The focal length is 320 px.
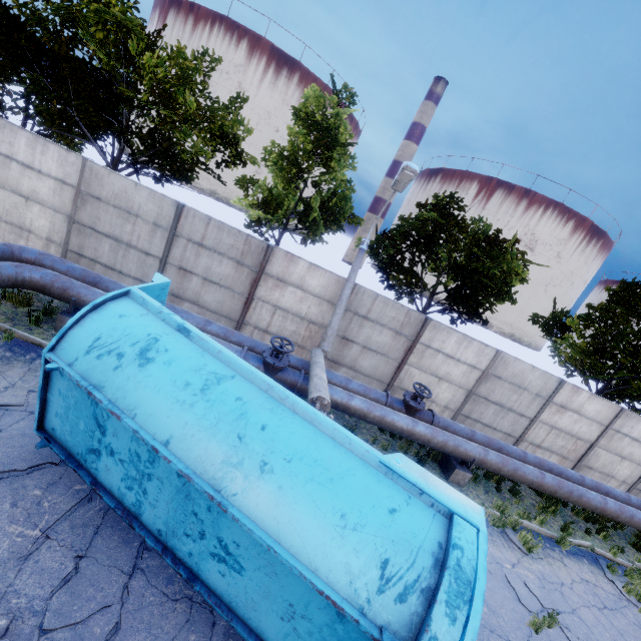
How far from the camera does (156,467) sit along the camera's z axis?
12.2 feet

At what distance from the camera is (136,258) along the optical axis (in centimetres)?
1012

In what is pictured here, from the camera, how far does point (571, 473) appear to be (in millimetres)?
10695

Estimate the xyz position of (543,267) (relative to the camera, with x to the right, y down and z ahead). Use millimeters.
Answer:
(50627, -11946, 72812)

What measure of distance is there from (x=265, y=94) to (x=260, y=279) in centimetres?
6869

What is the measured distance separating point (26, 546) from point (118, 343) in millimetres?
2637

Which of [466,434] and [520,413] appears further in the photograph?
[520,413]

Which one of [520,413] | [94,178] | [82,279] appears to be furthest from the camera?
[520,413]

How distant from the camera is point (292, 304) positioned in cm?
1075

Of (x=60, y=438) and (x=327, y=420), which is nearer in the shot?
(x=327, y=420)

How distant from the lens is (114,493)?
418 cm

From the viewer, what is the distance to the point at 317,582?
9.82 ft

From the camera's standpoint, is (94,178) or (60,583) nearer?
(60,583)

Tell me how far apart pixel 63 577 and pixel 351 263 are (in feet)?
222

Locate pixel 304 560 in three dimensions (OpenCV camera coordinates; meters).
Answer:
(-0.15, 2.32, 3.10)

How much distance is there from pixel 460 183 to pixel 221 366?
8720 cm

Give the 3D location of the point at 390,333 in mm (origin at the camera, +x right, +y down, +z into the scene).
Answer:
(2420, 435, 11141)

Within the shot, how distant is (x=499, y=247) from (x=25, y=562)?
17.2m

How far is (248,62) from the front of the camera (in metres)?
60.8

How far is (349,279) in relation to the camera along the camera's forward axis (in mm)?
10258

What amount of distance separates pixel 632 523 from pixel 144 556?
13.7m

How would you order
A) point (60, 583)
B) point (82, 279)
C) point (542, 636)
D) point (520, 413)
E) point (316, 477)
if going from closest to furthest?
point (316, 477) < point (60, 583) < point (542, 636) < point (82, 279) < point (520, 413)

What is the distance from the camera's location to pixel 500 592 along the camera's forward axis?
6488 millimetres
